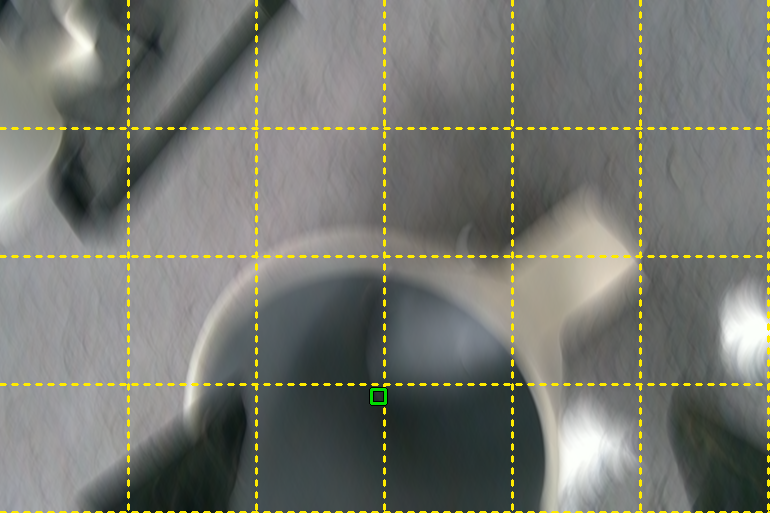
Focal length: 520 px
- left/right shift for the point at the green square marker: 2 centimeters left
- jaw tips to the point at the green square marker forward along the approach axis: 8 centimeters
